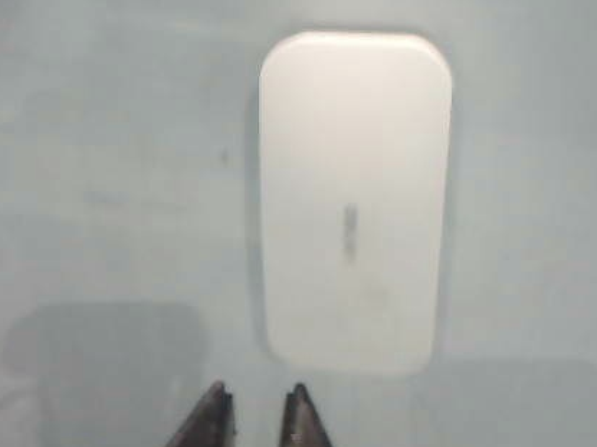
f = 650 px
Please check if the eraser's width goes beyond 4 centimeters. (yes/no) yes
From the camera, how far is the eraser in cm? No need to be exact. approximately 24 centimeters
